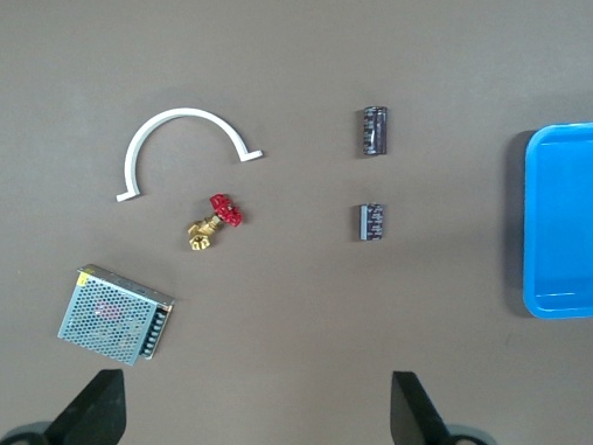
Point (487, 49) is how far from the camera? 23.9 in
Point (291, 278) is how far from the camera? 25.2 in
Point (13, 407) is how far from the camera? 25.5 in
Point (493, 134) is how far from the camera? 24.5 in
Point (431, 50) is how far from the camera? 23.8 in
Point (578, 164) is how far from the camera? 24.9 in
